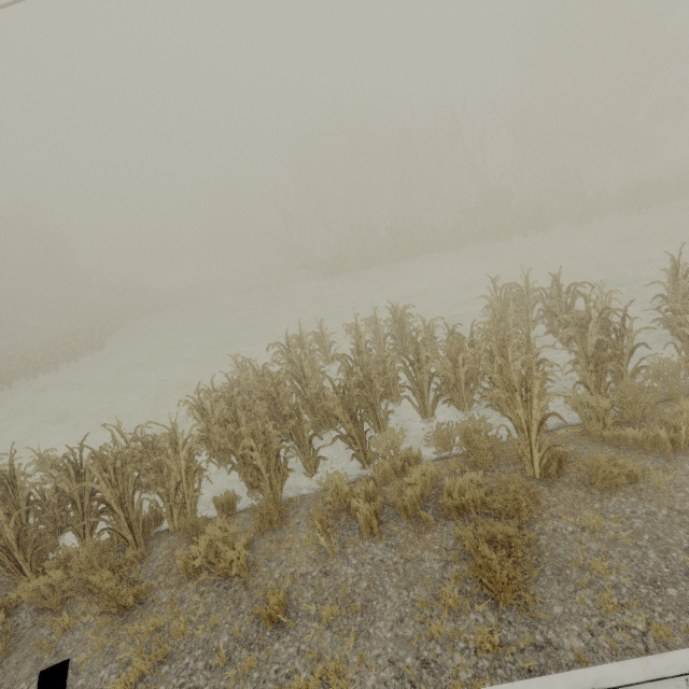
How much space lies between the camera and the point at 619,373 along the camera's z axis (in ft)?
20.2

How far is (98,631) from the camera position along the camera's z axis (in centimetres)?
422

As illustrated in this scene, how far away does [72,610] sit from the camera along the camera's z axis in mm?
4602

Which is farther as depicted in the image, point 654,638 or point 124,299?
point 124,299

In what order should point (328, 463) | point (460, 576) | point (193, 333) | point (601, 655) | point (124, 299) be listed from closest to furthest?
1. point (601, 655)
2. point (460, 576)
3. point (328, 463)
4. point (193, 333)
5. point (124, 299)

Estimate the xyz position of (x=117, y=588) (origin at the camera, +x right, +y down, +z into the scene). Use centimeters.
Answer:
(-289, 311, 439)

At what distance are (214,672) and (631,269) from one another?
15901 millimetres

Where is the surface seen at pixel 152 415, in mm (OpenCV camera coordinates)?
(-6729, 2469, 12062)

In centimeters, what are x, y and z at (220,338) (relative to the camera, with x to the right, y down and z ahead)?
(-726, -35, 2012)

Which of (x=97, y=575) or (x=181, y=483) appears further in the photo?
(x=181, y=483)

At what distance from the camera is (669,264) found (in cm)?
1192

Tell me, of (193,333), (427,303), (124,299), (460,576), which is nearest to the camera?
(460,576)

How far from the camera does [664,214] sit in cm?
1897

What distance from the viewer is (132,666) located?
12.2ft

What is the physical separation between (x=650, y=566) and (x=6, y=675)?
280 inches

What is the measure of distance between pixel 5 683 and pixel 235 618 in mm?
2717

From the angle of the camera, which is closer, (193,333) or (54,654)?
(54,654)

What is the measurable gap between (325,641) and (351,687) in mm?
476

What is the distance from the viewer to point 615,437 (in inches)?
190

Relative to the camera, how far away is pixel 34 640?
14.3ft
